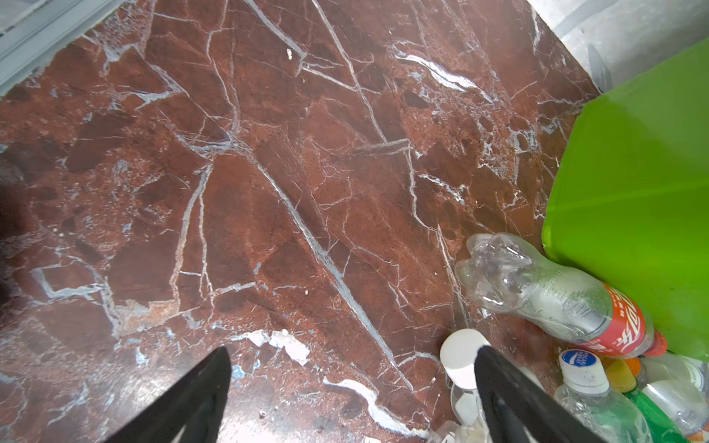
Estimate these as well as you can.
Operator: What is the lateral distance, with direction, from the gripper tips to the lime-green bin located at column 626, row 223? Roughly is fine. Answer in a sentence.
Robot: Measured left/right from the fingertips, the lime-green bin sits 23 cm to the right.
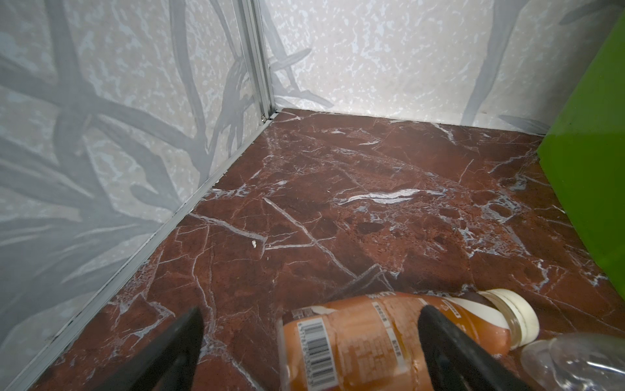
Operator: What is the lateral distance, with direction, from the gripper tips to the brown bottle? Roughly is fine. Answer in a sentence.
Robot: Measured left/right from the fingertips, the brown bottle sits 2 cm to the right.
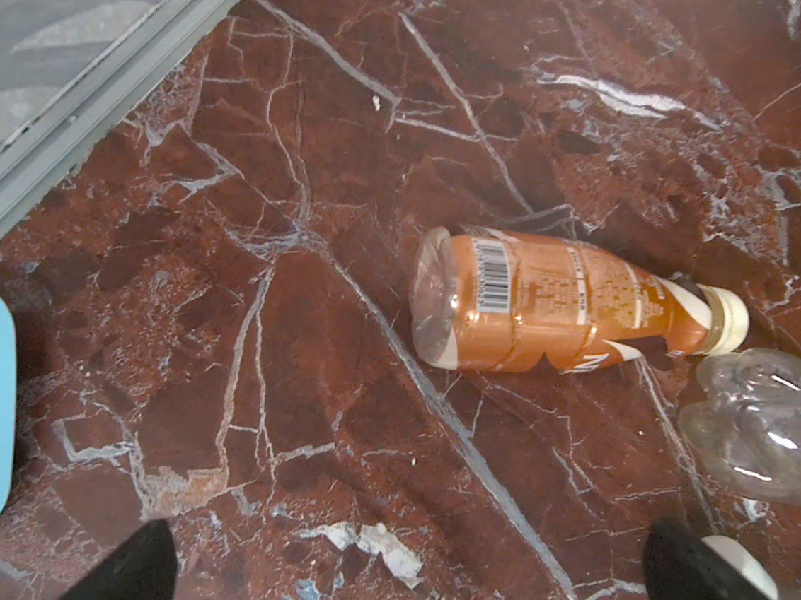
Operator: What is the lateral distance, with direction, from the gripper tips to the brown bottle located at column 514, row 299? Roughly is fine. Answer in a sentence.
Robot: Measured left/right from the fingertips, the brown bottle sits 4 cm to the right.
